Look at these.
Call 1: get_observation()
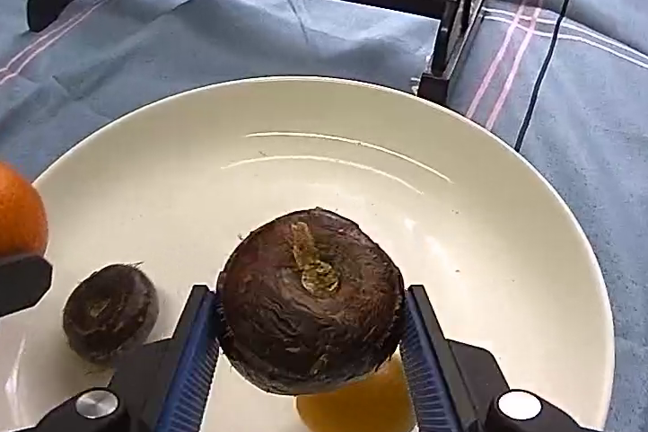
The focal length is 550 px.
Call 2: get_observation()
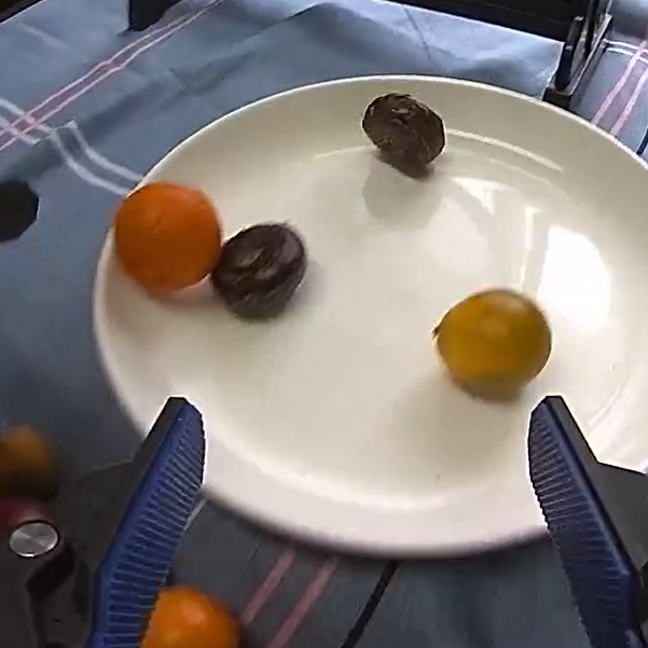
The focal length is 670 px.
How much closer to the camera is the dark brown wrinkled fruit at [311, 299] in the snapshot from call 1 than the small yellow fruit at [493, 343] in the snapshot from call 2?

4.6 in.

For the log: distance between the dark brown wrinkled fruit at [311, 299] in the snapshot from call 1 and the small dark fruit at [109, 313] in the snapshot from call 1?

4.7 in.

